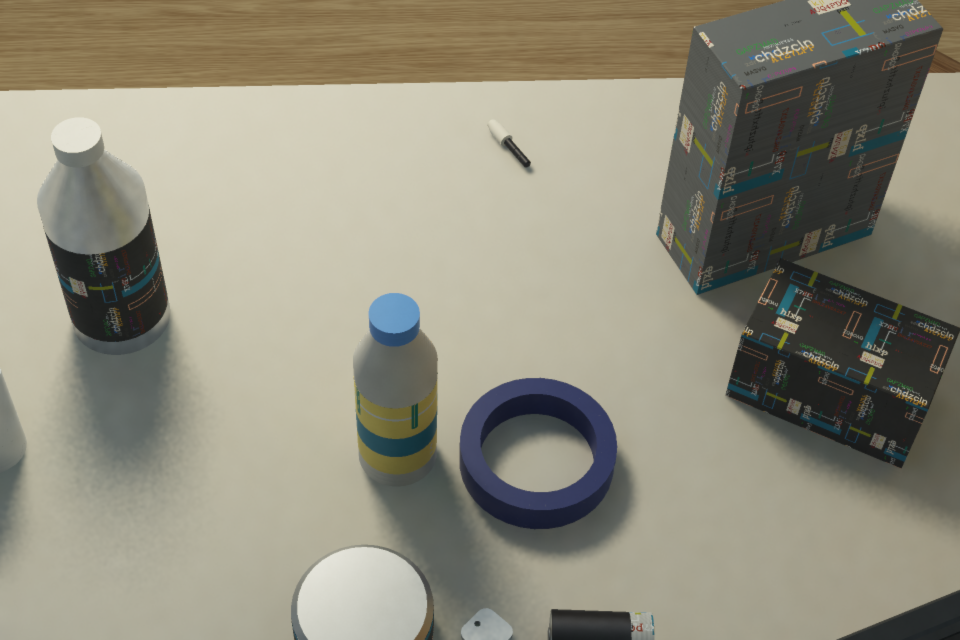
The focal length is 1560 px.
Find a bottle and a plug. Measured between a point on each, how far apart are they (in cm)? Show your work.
Bottle: at (102, 243), depth: about 98.1 cm
Plug: at (507, 141), depth: about 119.6 cm
Offset in the image plane: about 27.4 cm
Depth offset = 119.6 - 98.1 = 21.5 cm
Total distance = sqrt(offset in the image plane^2 + depth offset^2) = sqrt(27.4^2 + 21.5^2) = 34.8 cm
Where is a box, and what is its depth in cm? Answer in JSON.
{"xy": [789, 132], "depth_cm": 101.3}
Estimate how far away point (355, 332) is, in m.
1.090
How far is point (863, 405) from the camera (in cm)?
100.4
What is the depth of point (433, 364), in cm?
94.0
